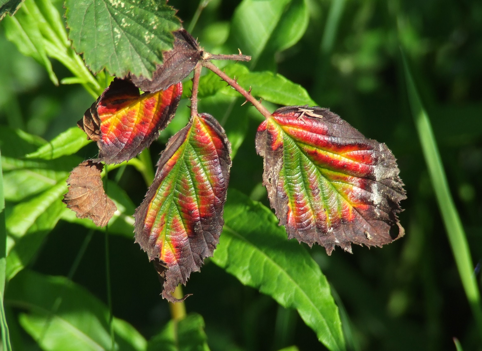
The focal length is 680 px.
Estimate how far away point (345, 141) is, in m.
0.208
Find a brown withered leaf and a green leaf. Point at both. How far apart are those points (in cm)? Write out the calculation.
Brown withered leaf: pixel (329, 179), depth ≈ 21.3 cm
Green leaf: pixel (257, 84), depth ≈ 22.6 cm
Difference across the image ≈ 3.8 cm
Depth difference = 22.6 − 21.3 = 1.3 cm
Straight-line distance = √(difference across the image² + depth difference²) = √(3.8² + 1.3²) = 4.0 cm
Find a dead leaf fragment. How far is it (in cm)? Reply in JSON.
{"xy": [89, 194], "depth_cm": 20.2}
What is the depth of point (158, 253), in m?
0.205
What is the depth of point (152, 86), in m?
0.198
